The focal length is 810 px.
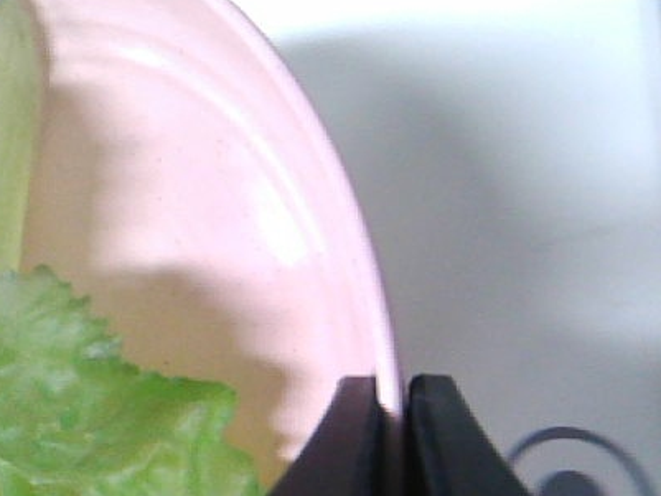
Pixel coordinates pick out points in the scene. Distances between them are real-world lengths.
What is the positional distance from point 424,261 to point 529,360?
0.041 meters

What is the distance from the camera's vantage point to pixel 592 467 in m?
0.189

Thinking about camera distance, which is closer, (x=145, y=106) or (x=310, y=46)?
(x=145, y=106)

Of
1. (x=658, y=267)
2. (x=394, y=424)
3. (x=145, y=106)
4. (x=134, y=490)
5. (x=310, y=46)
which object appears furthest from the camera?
(x=310, y=46)

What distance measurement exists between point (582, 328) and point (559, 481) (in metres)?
0.037

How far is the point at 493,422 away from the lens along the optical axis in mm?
204

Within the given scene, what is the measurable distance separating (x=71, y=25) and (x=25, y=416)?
8.1cm

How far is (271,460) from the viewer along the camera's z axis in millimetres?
152

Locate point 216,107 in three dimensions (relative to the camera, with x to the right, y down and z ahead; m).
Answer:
(-0.022, -0.028, 0.164)

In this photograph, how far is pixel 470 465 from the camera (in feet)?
0.295

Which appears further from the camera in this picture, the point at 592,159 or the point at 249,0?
the point at 249,0

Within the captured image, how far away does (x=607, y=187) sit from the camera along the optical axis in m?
0.208

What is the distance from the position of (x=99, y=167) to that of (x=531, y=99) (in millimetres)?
118

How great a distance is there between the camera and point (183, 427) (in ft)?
0.474

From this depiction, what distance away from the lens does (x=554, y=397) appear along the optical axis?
0.651 feet

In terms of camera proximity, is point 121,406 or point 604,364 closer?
point 121,406

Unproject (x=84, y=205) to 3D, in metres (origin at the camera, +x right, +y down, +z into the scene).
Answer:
(-0.051, -0.009, 0.176)

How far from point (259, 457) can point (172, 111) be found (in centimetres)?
7.1

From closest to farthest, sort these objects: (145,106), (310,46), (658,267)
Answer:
(145,106), (658,267), (310,46)

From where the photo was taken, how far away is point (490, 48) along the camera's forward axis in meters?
0.237

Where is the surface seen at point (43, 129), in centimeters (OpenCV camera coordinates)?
(-6.0, -2.5, 18.0)

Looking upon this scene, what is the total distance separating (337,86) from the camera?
257mm

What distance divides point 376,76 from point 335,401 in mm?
163
